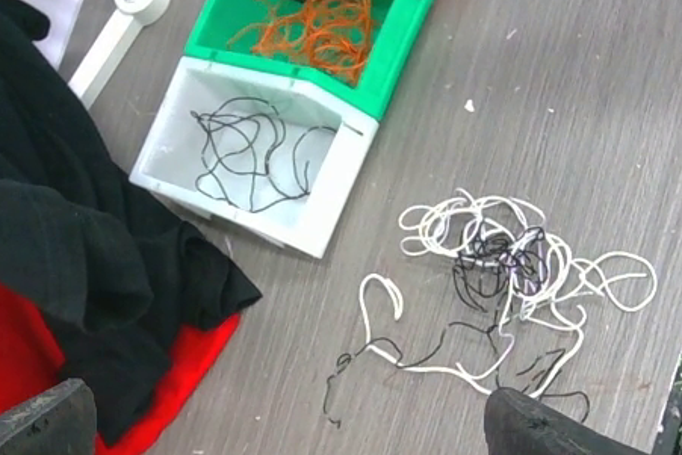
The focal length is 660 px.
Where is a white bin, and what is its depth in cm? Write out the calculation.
Position in the image: (327, 129)
Endpoints: (225, 218), (285, 78)
Span in the image = sqrt((285 - 225)^2 + (218 - 78)^2) = 152 px
Real span ≈ 12.0 cm
Depth = focal length * real span / span in the image = 660 * 12.0 / 152 = 52.1 cm
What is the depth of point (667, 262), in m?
0.43
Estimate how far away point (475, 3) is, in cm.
53.5
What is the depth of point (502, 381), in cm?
46.9
